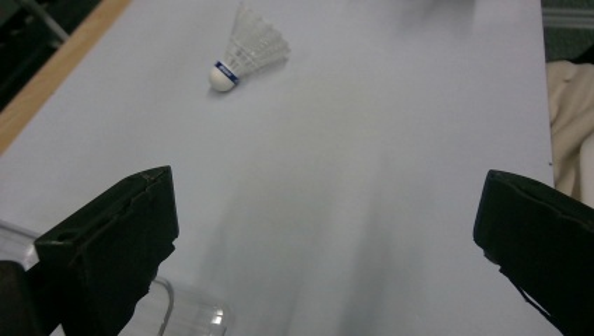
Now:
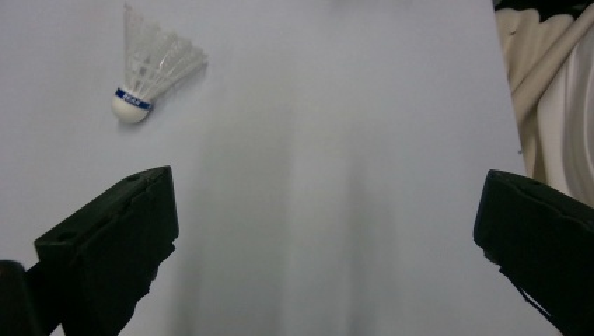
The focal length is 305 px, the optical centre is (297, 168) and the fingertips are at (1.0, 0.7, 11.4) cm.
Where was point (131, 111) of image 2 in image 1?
[222, 80]
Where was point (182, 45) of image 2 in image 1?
[274, 36]
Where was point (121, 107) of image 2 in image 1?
[216, 75]
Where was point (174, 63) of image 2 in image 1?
[264, 49]
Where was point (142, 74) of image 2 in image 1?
[237, 55]
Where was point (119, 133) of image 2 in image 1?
[207, 98]
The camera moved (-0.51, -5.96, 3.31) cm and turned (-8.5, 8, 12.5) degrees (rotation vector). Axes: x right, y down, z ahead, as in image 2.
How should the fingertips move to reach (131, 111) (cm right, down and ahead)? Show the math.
Match in image 1: (222, 80)
Lens distortion: small
Corrected for the turn = (222, 80) rotated by (8.5, -8, -12.5) degrees = (145, 48)
Parallax in y = 48 − 111 = -63 px
Pixels from centre = 48 − 168 = -120 px
Depth = (focal length × move down − pixels from centre × move ahead) ÷ parallax = (305 × (-5.96) − (-120) × 3.31) ÷ (-63) = (-1817.8 − (-397.2)) ÷ (-63) = -1420.6 ÷ (-63) = 22.5 cm
Right of the camera = (x − centre x) × depth ÷ focal length = (131 − 297) × 22.5 ÷ 305 = -12.2 cm
Down from the camera = (y − centre y) × depth ÷ focal length = (111 − 168) × 22.5 ÷ 305 = -4.2 cm
From the fingertips = (right, down, depth) − fingertips = (-12.2, -4.2, 22.5) − (1.0, 0.7, 11.4) = (-13.2, -4.9, 11.1) cm
Between the fingers? no
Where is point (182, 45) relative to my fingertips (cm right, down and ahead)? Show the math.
Match in image 1: (274, 36)
Lens distortion: small
Corrected for the turn = (274, 36) rotated by (8.5, -8, -12.5) degrees = (190, -12)
Parallax in y = -12 − 45 = -57 px
Pixels from centre = -12 − 168 = -180 px
Depth = (focal length × move down − pixels from centre × move ahead) ÷ parallax = (305 × (-5.96) − (-180) × 3.31) ÷ (-57) = (-1817.8 − (-595.8)) ÷ (-57) = -1222 ÷ (-57) = 21.4 cm
Right of the camera = (x − centre x) × depth ÷ focal length = (182 − 297) × 21.4 ÷ 305 = -8.1 cm
Down from the camera = (y − centre y) × depth ÷ focal length = (45 − 168) × 21.4 ÷ 305 = -8.6 cm
From the fingertips = (right, down, depth) − fingertips = (-8.1, -8.6, 21.4) − (1.0, 0.7, 11.4) = (-9.1, -9.3, 10.0) cm
Between the fingers? no
